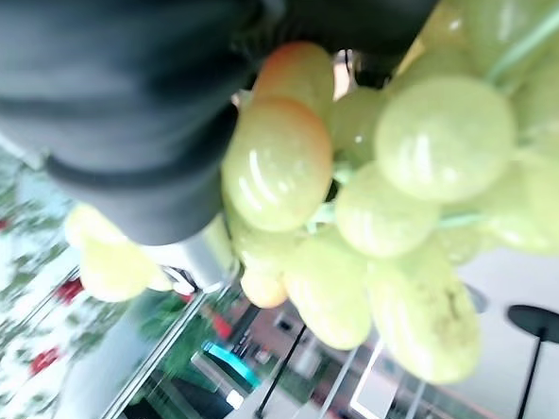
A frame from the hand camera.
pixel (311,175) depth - 2.9 inches
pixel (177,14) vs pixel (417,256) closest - pixel (177,14)
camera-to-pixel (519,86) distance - 2.7 inches
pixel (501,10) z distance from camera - 2.7 inches
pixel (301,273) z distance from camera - 3.3 inches
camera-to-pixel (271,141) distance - 2.7 inches
